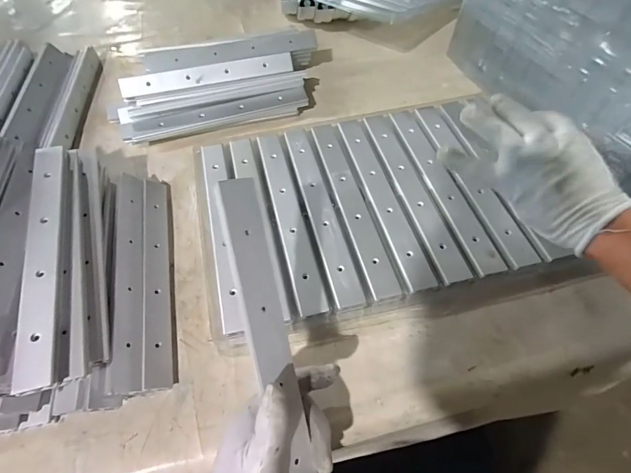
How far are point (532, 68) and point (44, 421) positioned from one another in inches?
27.79

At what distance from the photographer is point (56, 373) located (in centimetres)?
27.2

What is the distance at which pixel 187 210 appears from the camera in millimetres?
461

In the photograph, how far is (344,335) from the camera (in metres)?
0.384

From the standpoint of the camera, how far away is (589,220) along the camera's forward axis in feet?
1.136

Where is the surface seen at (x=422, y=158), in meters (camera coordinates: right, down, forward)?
(0.136, -0.101, 0.465)

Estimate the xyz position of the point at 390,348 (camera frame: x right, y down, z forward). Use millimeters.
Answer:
(76, 115, 374)

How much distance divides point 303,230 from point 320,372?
163 millimetres

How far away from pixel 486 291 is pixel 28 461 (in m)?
0.473

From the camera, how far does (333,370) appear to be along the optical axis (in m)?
0.306

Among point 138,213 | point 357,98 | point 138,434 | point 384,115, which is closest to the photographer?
point 138,434

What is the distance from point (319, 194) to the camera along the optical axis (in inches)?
17.08

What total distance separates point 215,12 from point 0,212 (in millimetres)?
567

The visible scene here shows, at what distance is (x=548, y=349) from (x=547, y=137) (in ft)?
0.695

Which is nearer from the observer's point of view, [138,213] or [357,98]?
[138,213]

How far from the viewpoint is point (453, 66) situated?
1.992ft

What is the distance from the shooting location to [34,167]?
0.354 meters

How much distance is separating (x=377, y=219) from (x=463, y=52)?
368 mm

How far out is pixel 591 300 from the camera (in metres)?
0.402

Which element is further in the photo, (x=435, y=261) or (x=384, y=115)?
(x=384, y=115)

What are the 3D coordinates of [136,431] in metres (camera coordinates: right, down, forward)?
(-0.168, 0.182, 0.324)

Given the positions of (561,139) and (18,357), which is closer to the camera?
(18,357)

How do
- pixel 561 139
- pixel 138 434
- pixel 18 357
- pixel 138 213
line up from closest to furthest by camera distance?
pixel 18 357 < pixel 138 434 < pixel 561 139 < pixel 138 213
